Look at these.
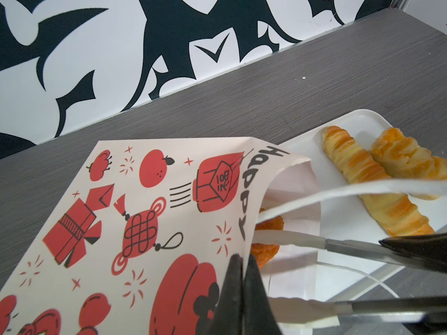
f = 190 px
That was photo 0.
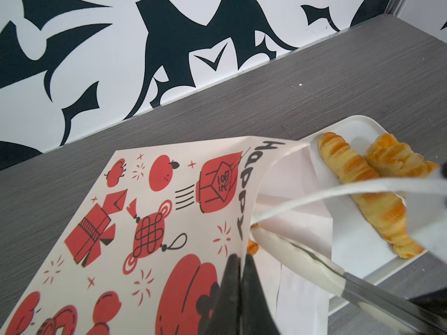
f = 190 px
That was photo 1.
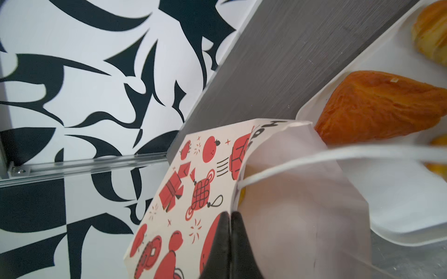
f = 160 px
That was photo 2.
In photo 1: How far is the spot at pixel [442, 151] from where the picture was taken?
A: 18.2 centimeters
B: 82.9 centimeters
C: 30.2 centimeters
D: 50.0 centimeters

C: 30.2 centimeters

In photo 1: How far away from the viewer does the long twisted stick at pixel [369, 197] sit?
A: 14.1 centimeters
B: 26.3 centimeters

B: 26.3 centimeters

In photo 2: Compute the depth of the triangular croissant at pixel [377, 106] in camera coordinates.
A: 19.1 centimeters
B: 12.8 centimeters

A: 19.1 centimeters

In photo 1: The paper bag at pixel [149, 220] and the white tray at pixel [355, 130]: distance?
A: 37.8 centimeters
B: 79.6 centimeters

A: 37.8 centimeters

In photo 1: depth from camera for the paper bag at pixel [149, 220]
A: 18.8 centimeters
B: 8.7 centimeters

A: 18.8 centimeters

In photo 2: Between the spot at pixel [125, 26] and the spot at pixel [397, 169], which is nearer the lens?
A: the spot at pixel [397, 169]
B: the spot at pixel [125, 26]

A: the spot at pixel [397, 169]

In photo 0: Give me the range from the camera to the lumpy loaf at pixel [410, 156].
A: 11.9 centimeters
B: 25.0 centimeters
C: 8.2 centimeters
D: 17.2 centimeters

B: 25.0 centimeters

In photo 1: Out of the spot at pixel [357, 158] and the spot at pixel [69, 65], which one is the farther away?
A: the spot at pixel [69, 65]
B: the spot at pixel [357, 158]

A: the spot at pixel [69, 65]

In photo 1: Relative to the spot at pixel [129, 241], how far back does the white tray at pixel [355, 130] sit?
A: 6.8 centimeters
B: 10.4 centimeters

B: 10.4 centimeters

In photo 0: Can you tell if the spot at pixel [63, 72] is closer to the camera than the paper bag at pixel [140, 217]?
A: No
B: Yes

A: No

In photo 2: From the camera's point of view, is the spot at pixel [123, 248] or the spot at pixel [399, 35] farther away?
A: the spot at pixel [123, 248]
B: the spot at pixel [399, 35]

A: the spot at pixel [123, 248]

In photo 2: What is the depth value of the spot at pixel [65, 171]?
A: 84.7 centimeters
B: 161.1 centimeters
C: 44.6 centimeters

C: 44.6 centimeters

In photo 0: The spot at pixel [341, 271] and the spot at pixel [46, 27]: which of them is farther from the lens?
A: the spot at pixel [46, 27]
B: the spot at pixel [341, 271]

A: the spot at pixel [46, 27]

